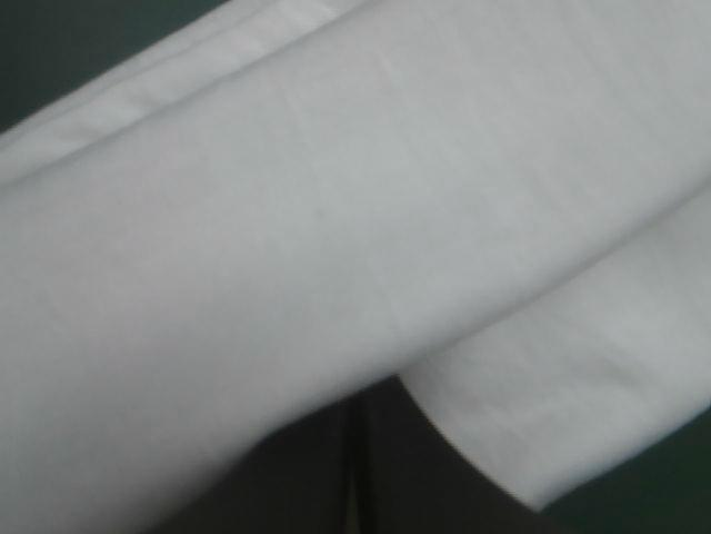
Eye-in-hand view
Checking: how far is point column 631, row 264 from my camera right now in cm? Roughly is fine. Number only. 13
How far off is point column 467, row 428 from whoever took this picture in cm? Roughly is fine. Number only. 12
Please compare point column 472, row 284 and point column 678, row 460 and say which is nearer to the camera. point column 472, row 284
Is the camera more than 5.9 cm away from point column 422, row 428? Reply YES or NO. YES
